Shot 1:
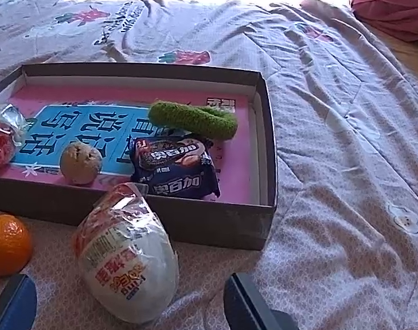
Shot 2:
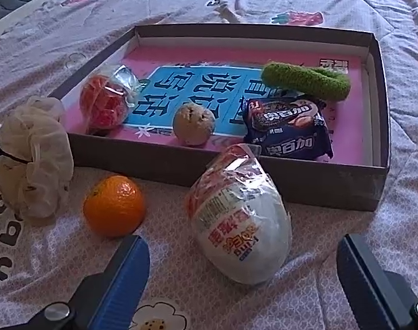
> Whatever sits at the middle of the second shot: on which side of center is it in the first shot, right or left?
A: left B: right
A
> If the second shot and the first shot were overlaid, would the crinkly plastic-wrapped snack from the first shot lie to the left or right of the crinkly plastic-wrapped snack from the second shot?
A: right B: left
B
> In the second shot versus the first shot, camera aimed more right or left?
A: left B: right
A
